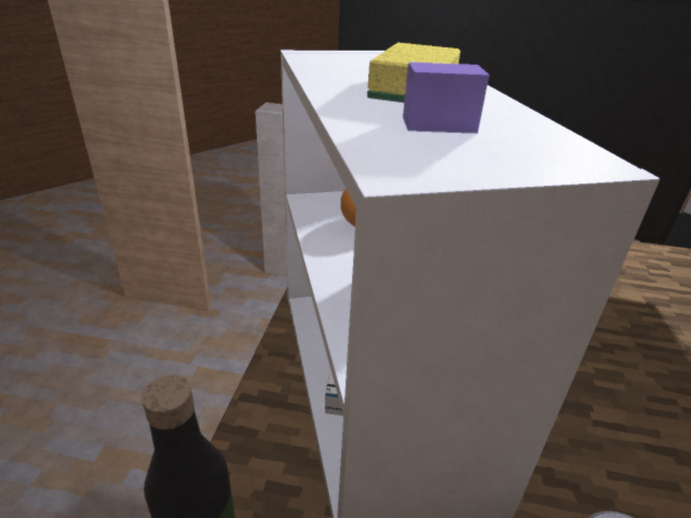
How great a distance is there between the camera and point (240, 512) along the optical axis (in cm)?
47.8

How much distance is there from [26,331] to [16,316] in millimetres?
130

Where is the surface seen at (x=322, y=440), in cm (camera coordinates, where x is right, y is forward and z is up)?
(-2.6, 53.3, -20.1)

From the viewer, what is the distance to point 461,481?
0.424 metres

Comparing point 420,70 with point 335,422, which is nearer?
point 420,70

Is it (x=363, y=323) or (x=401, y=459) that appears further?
(x=401, y=459)

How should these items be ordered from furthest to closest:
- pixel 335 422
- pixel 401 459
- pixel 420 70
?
pixel 335 422 > pixel 401 459 > pixel 420 70

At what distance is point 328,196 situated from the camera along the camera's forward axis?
64.4 cm

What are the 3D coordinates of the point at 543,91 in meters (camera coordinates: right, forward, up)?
(0.293, 0.712, 0.248)

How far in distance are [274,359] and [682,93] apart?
26.38 inches

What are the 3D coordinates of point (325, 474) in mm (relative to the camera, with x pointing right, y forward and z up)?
(-21, 500, -223)

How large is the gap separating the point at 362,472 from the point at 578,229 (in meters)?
0.243

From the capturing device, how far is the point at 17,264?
2391 mm

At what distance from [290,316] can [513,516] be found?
0.390 metres

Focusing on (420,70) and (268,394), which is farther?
(268,394)

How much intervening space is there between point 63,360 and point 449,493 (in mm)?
1881

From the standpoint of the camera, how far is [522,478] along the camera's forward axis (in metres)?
0.445

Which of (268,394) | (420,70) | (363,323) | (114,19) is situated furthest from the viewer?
(114,19)

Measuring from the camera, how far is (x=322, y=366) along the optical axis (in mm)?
627

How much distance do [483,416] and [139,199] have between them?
1.818 m

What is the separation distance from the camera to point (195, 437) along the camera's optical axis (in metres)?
0.327

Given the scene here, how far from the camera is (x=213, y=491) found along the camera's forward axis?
13.55 inches

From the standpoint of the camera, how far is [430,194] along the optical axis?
0.833 ft
